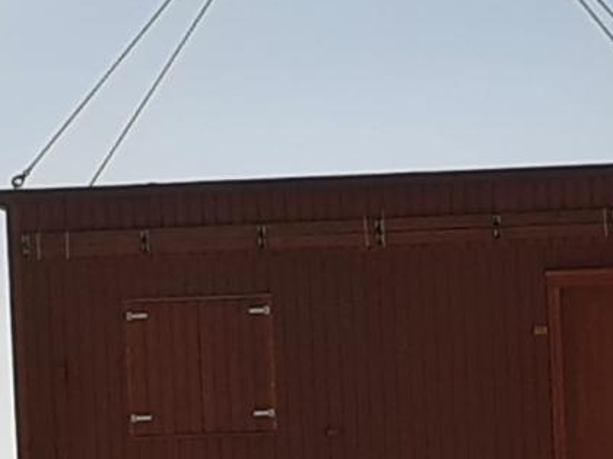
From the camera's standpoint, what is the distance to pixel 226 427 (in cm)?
1531

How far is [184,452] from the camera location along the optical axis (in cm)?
1535

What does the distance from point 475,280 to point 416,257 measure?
0.45 metres

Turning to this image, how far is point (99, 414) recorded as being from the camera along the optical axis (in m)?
15.4

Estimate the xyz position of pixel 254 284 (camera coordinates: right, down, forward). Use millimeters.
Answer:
(-368, 395, 15333)

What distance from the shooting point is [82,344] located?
15.4 metres

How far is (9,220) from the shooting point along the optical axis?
15562mm

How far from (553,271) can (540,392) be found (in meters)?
0.87

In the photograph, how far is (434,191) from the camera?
15.4 meters

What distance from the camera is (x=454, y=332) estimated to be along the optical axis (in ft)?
50.2

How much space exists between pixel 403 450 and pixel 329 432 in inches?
21.6

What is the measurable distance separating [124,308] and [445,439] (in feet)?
8.12

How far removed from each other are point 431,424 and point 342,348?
2.75 ft

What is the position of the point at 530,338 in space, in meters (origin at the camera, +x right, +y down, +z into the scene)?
(1.59, 0.78, 15.27)

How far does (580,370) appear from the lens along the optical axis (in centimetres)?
1534

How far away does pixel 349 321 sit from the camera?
1532 cm

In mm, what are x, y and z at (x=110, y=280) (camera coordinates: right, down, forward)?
(-1399, 365, 15384)

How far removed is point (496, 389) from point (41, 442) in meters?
3.26
